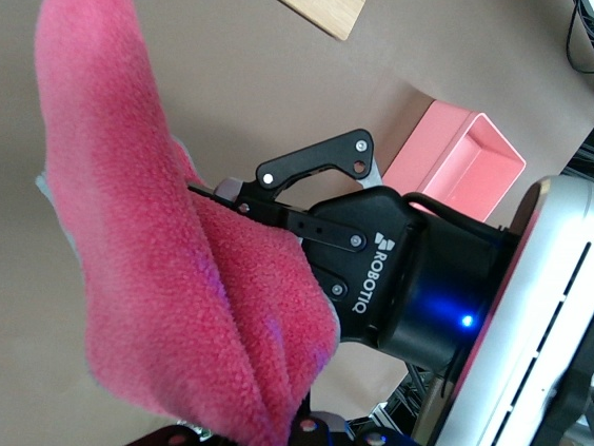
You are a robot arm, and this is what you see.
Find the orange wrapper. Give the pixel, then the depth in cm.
There isn't an orange wrapper in this view.

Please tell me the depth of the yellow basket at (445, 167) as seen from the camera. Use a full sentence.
I can't find the yellow basket in this picture.

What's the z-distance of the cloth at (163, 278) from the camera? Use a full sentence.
Seen from the camera, the cloth at (163, 278) lies at a depth of 12.1 cm.

